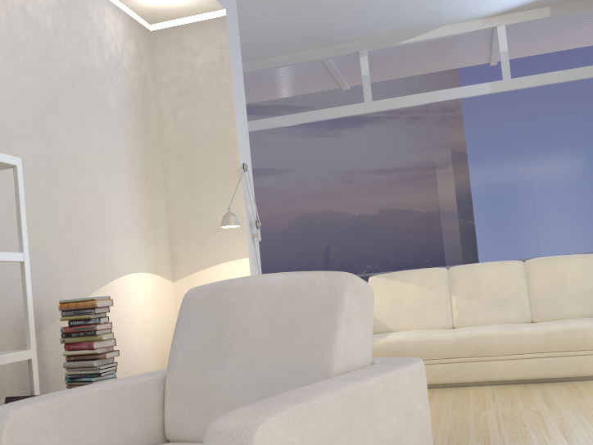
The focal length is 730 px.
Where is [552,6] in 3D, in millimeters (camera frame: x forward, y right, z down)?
(8176, 2775, -2337)

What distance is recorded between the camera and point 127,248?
549cm

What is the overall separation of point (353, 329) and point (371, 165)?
12599 millimetres

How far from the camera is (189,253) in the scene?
6.24 m

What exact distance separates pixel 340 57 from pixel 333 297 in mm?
7242

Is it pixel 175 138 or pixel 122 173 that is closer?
pixel 122 173

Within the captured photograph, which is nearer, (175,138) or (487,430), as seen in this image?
(487,430)

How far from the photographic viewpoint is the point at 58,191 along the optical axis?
4.63 meters

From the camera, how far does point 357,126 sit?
1440 cm

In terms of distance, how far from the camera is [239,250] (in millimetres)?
6140

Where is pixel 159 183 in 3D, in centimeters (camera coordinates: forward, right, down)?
(623, -118, -34)

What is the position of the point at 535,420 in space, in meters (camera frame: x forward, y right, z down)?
(3.82, 1.24, 1.03)

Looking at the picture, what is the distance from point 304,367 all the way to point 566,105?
701 cm

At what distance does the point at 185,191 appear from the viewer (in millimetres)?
6288

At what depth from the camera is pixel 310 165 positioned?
1382 cm

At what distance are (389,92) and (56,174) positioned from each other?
11.5 m

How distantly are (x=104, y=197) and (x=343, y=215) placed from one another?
9.09 m

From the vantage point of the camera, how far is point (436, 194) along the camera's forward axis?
49.4 ft

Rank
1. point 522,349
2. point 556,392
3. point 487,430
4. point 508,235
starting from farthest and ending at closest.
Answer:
point 508,235 > point 522,349 > point 556,392 > point 487,430

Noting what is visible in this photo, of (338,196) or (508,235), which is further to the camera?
(338,196)

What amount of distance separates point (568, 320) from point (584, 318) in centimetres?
18

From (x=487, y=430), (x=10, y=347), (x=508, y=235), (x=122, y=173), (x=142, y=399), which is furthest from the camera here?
(x=508, y=235)

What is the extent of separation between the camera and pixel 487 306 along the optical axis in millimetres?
5641
